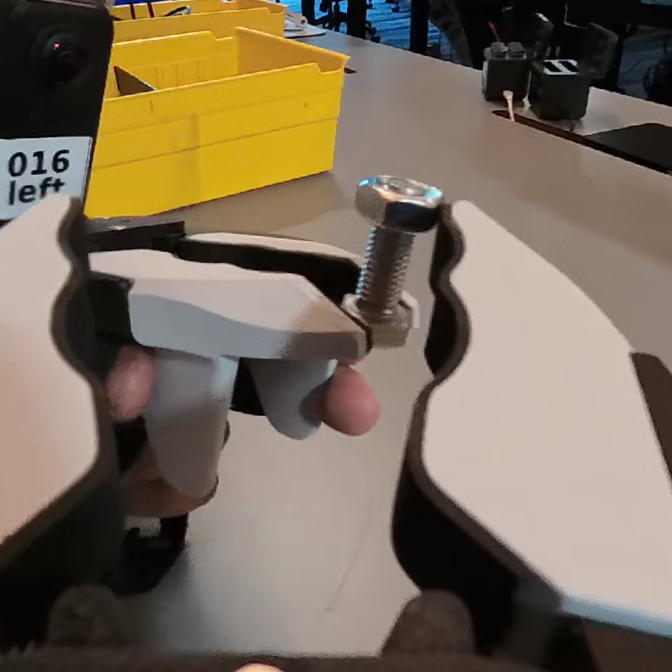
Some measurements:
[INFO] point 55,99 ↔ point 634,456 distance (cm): 21.3
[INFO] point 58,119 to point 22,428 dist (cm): 18.5
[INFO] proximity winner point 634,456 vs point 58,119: point 634,456
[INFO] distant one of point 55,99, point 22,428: point 55,99
